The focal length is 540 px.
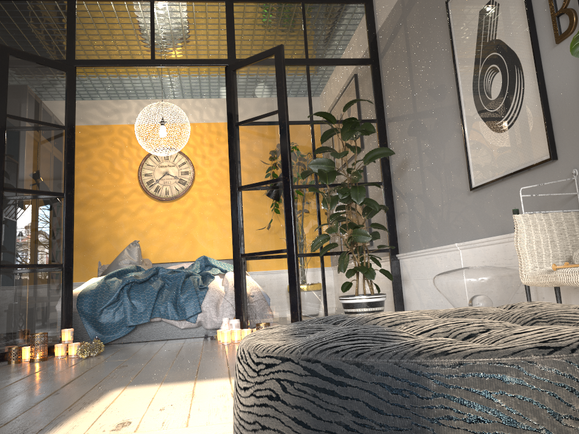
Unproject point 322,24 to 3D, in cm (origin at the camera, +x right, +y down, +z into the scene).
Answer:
(30, -177, 484)

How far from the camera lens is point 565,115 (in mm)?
2368

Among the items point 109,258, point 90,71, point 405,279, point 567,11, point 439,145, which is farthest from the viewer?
point 109,258

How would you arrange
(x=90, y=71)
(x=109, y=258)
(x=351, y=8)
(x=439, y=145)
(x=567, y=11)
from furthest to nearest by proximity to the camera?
(x=109, y=258)
(x=90, y=71)
(x=351, y=8)
(x=439, y=145)
(x=567, y=11)

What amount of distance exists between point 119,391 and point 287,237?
1958mm

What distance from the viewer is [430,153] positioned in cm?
386

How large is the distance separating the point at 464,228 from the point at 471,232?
3.8 inches

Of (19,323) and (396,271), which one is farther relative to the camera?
(396,271)

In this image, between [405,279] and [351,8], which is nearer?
[405,279]

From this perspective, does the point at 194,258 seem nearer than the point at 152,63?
No

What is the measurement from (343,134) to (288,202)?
66 cm

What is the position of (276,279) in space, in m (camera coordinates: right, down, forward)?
(-0.10, 0.48, 4.19)

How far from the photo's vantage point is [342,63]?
15.8ft

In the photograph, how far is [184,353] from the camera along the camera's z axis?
3.70 meters

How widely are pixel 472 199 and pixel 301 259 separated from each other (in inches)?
65.8

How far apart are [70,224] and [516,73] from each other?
11.1ft

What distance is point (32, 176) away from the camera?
4082mm

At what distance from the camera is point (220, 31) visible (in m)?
4.70

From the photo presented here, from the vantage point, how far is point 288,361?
65 cm

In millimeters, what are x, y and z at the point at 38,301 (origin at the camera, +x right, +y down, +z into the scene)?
(-1844, 619, 4036)

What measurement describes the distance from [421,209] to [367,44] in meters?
1.75

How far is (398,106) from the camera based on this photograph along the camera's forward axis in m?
4.42

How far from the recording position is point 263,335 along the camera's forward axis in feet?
2.69
